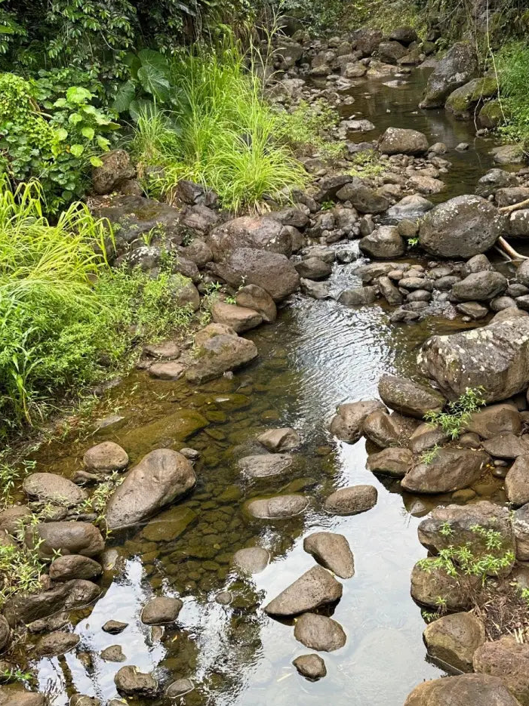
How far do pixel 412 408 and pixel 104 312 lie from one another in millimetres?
2660

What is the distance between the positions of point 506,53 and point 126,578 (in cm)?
1045

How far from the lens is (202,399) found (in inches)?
224

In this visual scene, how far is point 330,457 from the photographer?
4970mm

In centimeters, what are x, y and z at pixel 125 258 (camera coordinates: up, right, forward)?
(86, -126, 680)

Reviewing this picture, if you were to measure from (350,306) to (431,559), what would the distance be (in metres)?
3.44

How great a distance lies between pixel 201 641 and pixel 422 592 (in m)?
1.18

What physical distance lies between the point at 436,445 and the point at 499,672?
1.78 m

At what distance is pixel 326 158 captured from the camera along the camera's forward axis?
9886 mm

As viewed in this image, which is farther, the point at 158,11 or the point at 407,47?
the point at 407,47

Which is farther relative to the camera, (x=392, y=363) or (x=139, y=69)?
(x=139, y=69)

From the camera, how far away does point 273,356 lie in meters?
6.24

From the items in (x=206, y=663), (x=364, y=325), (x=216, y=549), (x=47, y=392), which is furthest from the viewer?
(x=364, y=325)

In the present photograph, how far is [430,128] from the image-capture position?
36.6 ft

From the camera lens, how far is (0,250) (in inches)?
218

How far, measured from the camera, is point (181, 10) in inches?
349

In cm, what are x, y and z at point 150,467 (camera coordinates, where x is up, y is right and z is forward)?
(-73, -72, 465)

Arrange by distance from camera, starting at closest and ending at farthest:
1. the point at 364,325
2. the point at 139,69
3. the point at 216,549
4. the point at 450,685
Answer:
the point at 450,685
the point at 216,549
the point at 364,325
the point at 139,69

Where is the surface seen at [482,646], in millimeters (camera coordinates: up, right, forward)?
(-1389, 1031, 3302)

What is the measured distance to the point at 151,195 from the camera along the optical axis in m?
7.82

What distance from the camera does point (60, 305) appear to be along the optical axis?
5.58m

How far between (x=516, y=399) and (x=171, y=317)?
3069 mm

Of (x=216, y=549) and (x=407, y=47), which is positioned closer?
(x=216, y=549)
